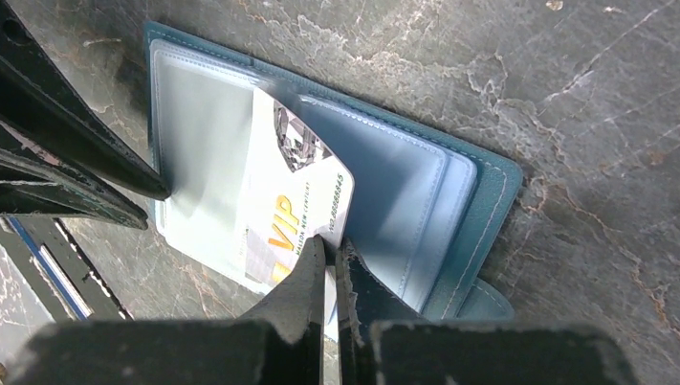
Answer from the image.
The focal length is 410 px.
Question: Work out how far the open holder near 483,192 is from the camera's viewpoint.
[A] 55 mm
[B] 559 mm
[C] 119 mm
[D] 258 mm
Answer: [C]

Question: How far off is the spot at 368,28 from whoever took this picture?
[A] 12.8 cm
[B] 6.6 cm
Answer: [A]

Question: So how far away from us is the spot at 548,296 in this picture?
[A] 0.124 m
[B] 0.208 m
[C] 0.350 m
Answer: [A]

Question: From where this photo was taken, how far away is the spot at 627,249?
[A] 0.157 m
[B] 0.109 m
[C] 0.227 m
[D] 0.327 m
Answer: [B]

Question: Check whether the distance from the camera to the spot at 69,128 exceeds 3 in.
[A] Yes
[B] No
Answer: [A]

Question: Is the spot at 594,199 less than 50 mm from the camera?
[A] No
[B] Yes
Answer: [A]

